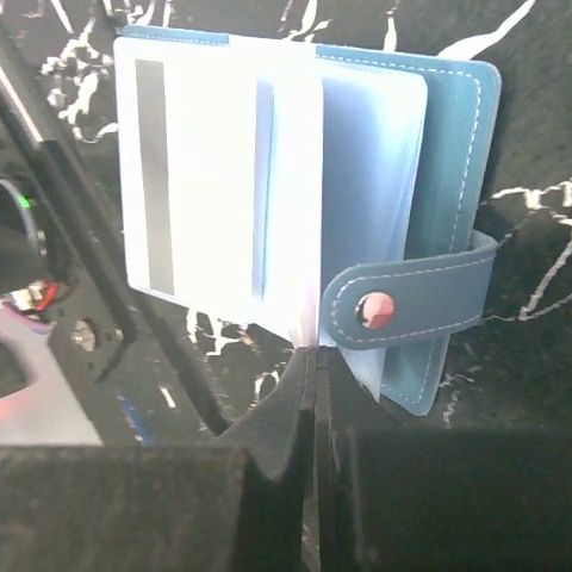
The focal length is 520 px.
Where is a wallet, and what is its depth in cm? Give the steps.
Pixel: (287, 221)
Endpoints: (284, 336), (316, 44)
Span in the image = sqrt((316 - 284)^2 + (336 - 44)^2) = 294 px
Physical span: about 9.3 cm
Distance from the camera = focal length * physical span / span in the image = 520 * 9.3 / 294 = 16.4 cm
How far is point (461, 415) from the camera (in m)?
0.161
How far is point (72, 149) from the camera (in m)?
0.272
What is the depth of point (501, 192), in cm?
13.5
